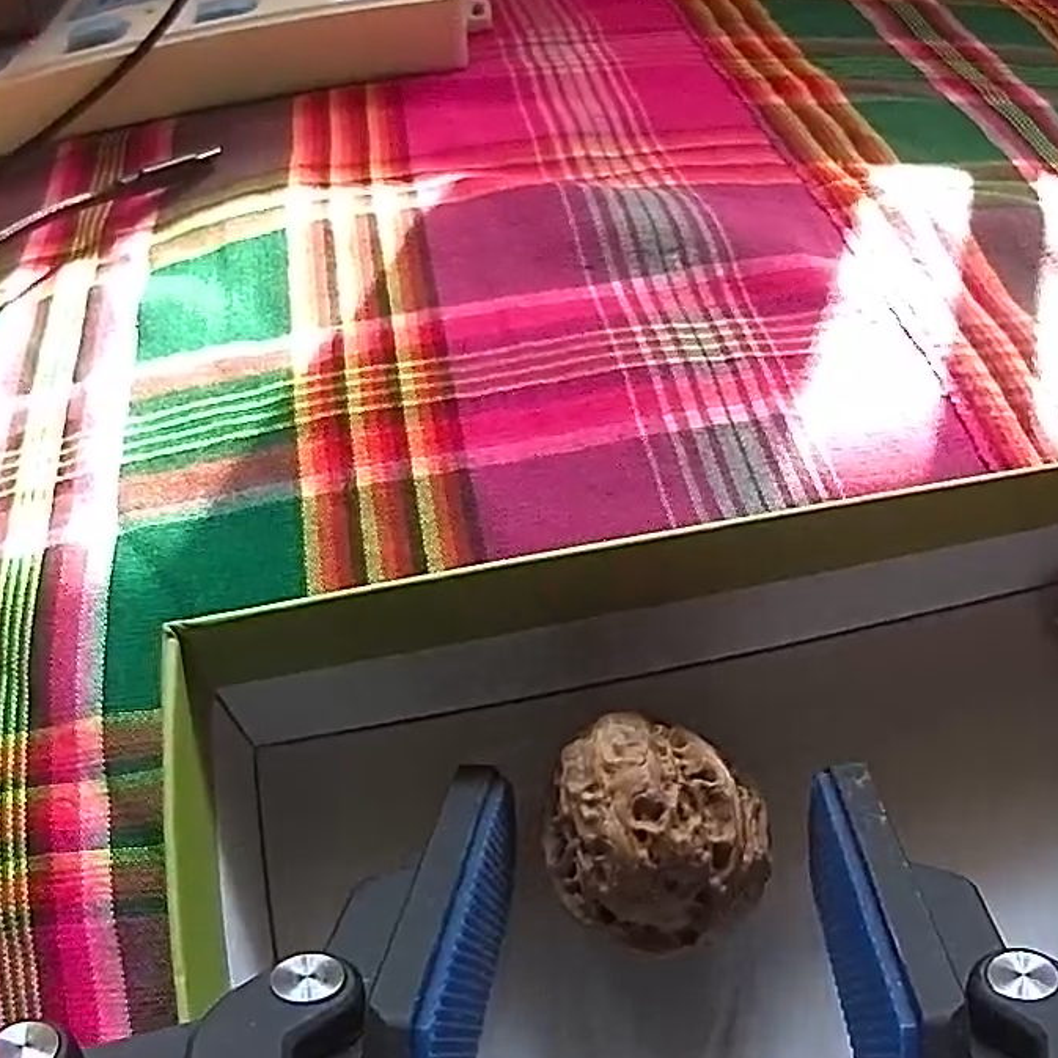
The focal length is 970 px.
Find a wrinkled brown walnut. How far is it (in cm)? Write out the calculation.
Location: (657, 854)
Edges: (551, 801), (767, 873)
Size in the image = √((767 − 551)² + (873 − 801)²) = 228 px
Real size ≈ 2.7 cm
Depth = focal length × real size / size in the image = 970 × 2.7 / 228 = 11.5 cm
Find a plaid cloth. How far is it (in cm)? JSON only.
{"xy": [662, 294], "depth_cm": 19.9}
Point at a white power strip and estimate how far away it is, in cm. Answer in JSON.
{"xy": [294, 46], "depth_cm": 23.2}
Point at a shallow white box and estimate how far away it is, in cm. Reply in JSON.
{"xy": [505, 634], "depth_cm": 12.6}
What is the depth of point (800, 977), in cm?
12.2
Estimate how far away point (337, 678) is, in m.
0.124
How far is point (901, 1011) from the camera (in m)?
0.075
